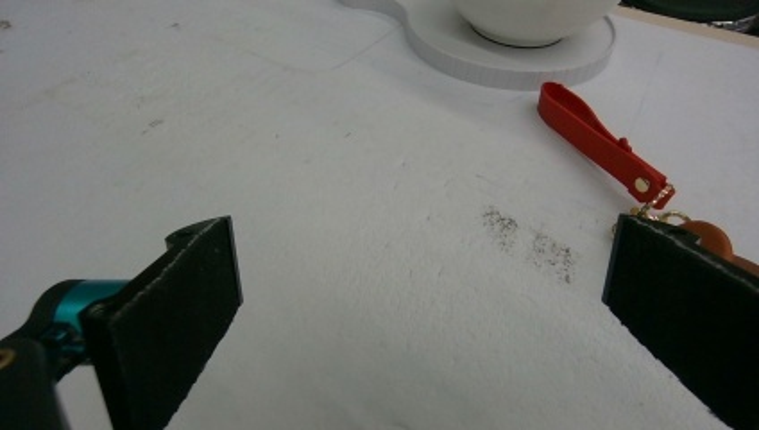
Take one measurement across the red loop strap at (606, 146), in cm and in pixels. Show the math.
True size ≈ 9.8 cm
Endpoints: (541, 92), (669, 199)
Apparent size = √((669 - 541)² + (199 - 92)²) = 167 px
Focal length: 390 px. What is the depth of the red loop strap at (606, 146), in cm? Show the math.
Distance from the camera = focal length × true size / apparent size = 390 × 9.8 / 167 = 22.9 cm
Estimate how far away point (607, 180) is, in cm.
21.8
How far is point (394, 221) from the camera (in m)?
0.20
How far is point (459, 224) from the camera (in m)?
0.20
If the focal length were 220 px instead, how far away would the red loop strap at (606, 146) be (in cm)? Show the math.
Distance from the camera = focal length × true size / apparent size = 220 × 9.8 / 167 = 12.9 cm
